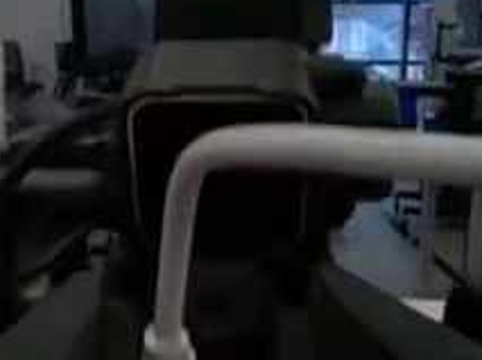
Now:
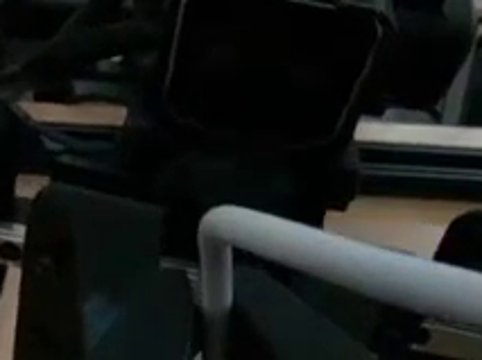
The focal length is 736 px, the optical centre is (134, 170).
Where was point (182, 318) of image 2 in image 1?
on the gripper
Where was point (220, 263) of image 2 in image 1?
on the gripper
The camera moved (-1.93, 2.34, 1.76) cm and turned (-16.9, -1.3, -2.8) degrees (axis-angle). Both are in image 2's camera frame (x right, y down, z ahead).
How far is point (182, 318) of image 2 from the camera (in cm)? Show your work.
In image 1: it moves with the camera, so can't triangulate
Estimated depth: about 8.6 cm
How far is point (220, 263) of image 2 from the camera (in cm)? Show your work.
In image 1: it moves with the camera, so can't triangulate
Estimated depth: about 9.5 cm
